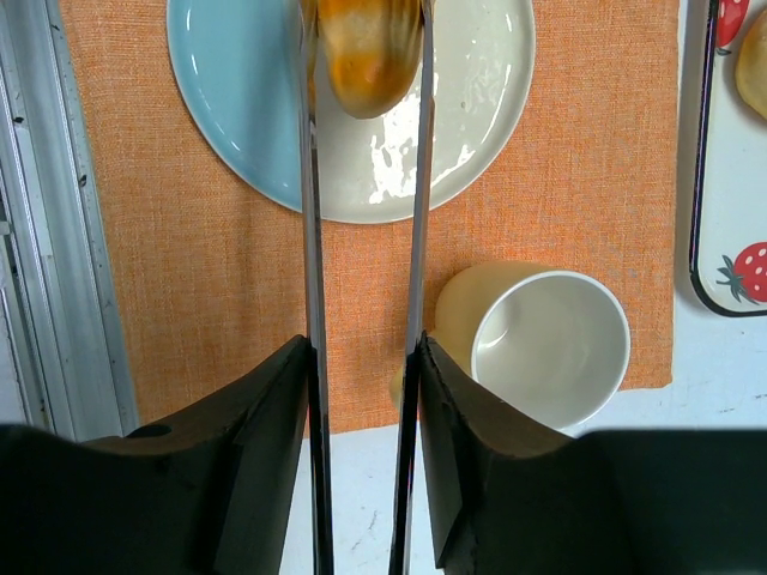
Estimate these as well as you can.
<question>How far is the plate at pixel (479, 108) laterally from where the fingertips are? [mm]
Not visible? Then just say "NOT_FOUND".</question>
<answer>Right: 64 millimetres</answer>
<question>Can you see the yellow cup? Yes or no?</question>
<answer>Yes</answer>
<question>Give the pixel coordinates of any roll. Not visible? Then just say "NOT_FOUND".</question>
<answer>(366, 54)</answer>
